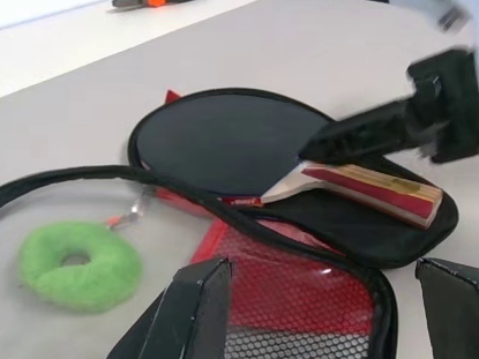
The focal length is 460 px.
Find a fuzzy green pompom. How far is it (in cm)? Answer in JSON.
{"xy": [92, 286], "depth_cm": 24.9}
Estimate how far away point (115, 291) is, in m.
0.251
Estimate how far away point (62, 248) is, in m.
0.273
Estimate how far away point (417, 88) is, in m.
0.249
